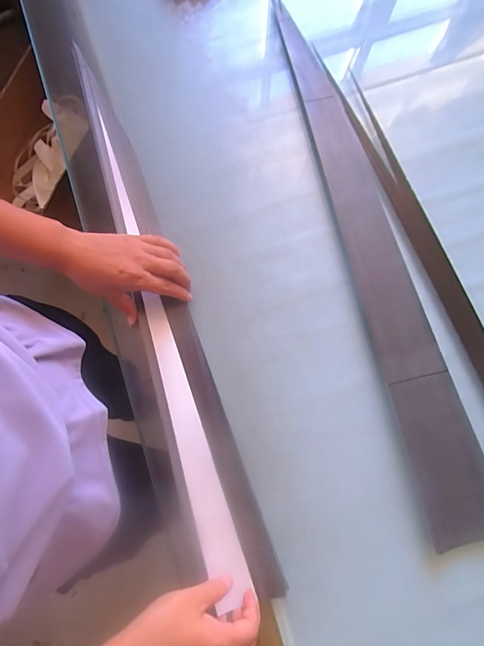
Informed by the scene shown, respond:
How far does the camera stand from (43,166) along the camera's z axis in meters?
1.023

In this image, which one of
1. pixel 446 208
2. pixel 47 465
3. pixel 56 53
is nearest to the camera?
pixel 47 465

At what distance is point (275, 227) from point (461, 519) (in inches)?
17.46

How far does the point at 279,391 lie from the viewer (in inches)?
18.59

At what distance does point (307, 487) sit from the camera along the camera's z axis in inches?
18.03

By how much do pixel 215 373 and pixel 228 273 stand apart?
0.138 meters

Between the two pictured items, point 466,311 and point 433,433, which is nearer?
point 433,433

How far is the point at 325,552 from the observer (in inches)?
17.34

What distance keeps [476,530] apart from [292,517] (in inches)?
8.64

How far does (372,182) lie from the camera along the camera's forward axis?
510mm

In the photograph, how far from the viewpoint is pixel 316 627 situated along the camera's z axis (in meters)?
0.425

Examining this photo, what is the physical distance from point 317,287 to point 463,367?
0.763 feet

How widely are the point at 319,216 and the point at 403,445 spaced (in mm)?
334

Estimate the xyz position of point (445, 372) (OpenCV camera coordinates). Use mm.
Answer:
(264, 64, 463)

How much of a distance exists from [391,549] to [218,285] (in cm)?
39.6

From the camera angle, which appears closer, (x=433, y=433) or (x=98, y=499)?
(x=98, y=499)

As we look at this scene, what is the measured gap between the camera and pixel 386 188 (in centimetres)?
53.7

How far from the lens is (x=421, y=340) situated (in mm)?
476

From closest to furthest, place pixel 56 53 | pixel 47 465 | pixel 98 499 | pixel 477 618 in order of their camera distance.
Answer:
1. pixel 47 465
2. pixel 98 499
3. pixel 477 618
4. pixel 56 53

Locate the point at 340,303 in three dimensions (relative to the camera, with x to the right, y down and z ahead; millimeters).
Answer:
(137, -28, 497)

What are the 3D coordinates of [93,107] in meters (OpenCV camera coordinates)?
(-0.220, -0.318, 0.528)

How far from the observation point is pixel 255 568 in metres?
0.418

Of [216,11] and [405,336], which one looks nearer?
[405,336]
